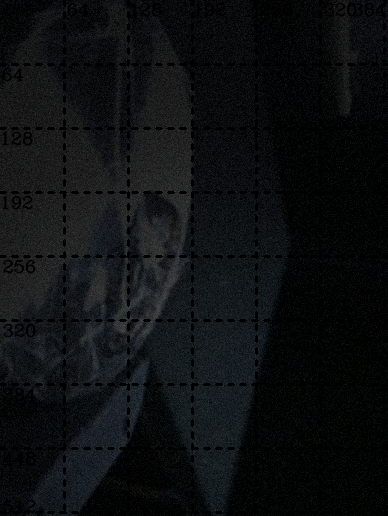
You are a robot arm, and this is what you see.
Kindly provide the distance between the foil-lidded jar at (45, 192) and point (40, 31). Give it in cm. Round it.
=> ~2 centimeters
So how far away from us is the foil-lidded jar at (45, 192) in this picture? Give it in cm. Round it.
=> ~7 centimeters
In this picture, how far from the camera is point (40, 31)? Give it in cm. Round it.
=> ~7 centimeters
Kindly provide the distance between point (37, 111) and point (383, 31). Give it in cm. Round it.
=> ~221 centimeters
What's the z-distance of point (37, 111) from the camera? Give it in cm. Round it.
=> ~7 centimeters
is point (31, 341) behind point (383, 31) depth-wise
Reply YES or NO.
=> NO
